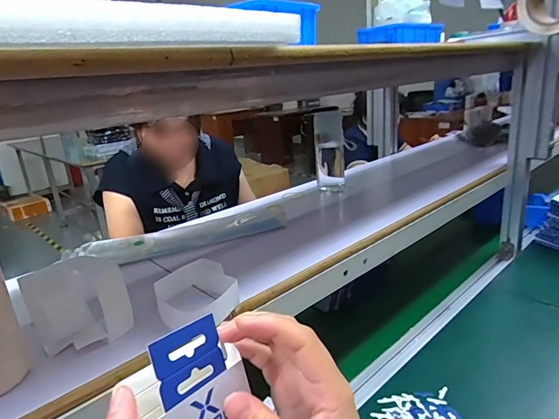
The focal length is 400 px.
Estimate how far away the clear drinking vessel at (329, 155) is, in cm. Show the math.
Endpoints: (328, 110), (332, 191)
True size ≈ 17.0 cm
Apparent size = sqrt((332 - 328)^2 + (191 - 110)^2) = 81 px
Depth = focal length * true size / apparent size = 400 * 17.0 / 81 = 84.0 cm
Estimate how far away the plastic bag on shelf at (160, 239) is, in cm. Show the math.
Endpoints: (62, 259), (284, 214)
True size ≈ 35.6 cm
Apparent size = sqrt((284 - 62)^2 + (259 - 214)^2) = 227 px
Depth = focal length * true size / apparent size = 400 * 35.6 / 227 = 62.7 cm
